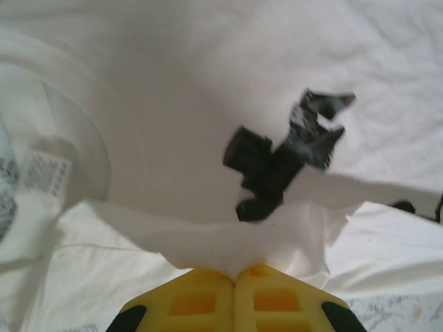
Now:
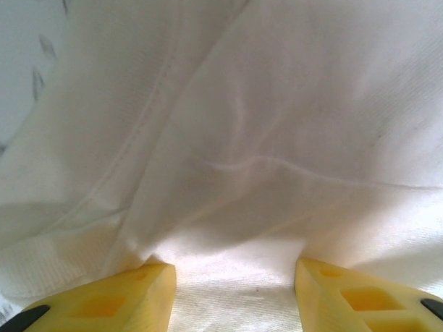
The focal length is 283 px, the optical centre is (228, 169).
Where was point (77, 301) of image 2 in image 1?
on the gripper
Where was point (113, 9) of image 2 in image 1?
out of view
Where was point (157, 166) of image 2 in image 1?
out of view
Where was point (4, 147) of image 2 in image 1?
out of view
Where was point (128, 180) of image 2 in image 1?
out of view
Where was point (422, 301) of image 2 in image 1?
on the gripper
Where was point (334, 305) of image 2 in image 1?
on the gripper
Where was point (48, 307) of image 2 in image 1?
on the gripper
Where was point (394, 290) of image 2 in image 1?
on the gripper
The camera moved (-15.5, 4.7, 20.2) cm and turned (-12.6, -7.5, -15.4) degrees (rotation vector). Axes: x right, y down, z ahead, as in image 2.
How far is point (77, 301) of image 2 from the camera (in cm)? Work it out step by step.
In image 1: it moves with the camera, so can't triangulate
Estimated depth ~ 6.6 cm
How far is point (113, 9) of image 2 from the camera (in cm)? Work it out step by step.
In image 1: out of view, so can't triangulate
Estimated depth ~ 5.3 cm
